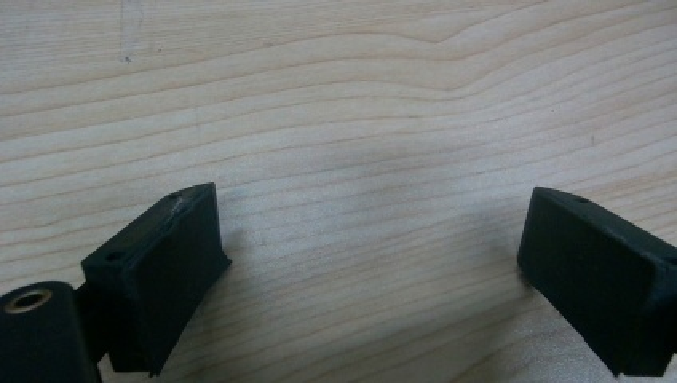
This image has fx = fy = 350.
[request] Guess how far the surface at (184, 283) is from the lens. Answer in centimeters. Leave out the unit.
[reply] 7.1
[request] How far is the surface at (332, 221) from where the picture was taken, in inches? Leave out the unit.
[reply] 4.2
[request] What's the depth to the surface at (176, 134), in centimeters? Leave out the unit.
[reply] 12.0
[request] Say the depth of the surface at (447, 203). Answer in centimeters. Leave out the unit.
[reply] 10.9
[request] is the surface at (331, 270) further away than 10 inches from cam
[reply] no
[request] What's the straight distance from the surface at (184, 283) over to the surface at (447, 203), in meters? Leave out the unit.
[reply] 0.077
